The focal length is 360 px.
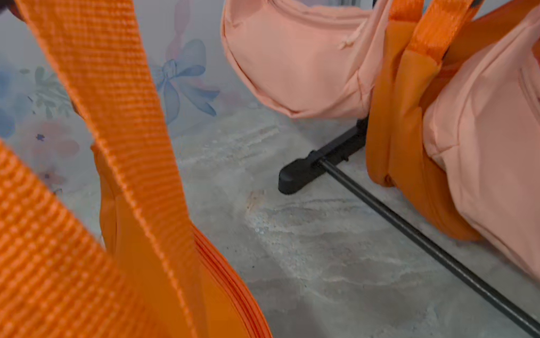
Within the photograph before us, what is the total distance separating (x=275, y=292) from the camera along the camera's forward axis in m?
0.402

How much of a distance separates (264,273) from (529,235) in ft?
0.815

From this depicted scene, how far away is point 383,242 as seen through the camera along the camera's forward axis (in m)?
0.450

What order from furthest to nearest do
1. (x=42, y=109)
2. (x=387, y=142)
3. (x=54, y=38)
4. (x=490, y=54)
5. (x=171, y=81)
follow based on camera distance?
(x=171, y=81) > (x=42, y=109) > (x=387, y=142) > (x=490, y=54) > (x=54, y=38)

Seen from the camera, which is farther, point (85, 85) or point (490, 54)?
point (490, 54)

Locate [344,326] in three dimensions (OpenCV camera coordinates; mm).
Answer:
(76, 155, 373)

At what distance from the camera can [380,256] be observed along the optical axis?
17.13 inches

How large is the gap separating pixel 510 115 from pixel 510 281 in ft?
0.599

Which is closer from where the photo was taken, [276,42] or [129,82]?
[129,82]

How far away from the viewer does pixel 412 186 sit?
35.6 cm

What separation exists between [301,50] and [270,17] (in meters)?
0.067

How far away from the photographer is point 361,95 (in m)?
0.395

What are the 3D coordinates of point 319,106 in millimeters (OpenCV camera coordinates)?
(53, -64, 436)

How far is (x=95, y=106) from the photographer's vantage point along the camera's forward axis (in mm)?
63

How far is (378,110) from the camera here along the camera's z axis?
0.375m

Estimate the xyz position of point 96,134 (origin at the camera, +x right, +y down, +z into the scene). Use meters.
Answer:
(-0.032, -0.006, 0.062)

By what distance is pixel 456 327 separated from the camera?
14.64 inches

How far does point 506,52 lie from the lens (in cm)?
29.3

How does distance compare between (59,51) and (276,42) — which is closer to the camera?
(59,51)

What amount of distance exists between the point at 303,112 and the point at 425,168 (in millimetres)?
156

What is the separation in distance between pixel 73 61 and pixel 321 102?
1.283 feet

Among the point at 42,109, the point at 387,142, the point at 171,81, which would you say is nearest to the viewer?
the point at 387,142

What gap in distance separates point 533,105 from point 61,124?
601 millimetres
